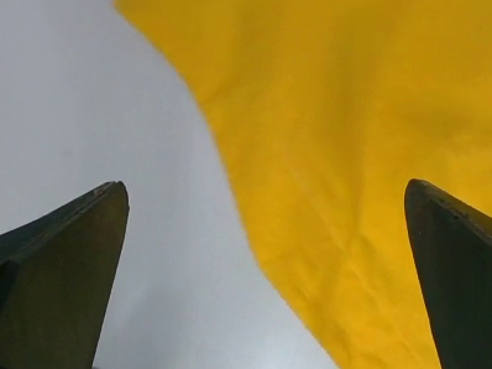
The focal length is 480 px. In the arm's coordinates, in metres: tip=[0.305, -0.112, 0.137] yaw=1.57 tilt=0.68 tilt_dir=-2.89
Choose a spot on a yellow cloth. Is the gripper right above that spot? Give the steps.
Yellow cloth: at (409, 6)
Spot straight below the gripper: (311, 119)
Offset right in the picture ≈ 0.049 m
Offset up in the picture ≈ 0.060 m
Picture right, in the arm's axes = (cos(yaw), sin(yaw)) = (cos(1.57), sin(1.57)) = (0.001, 1.000)
Picture up, in the arm's axes = (-sin(yaw), cos(yaw)) = (-1.000, 0.001)
Move = offset right × picture right + offset up × picture up = 0.049 × (0.001, 1.000) + 0.060 × (-1.000, 0.001) = (-0.060, 0.049) m
Goal = tip + move = (0.305, -0.112) + (-0.060, 0.049) = (0.245, -0.063) m
Distance to move = √((-0.060)² + 0.049²) = 0.077 m
Lined up (within 0.02 m)? 0.077 ≥ 0.02, so no
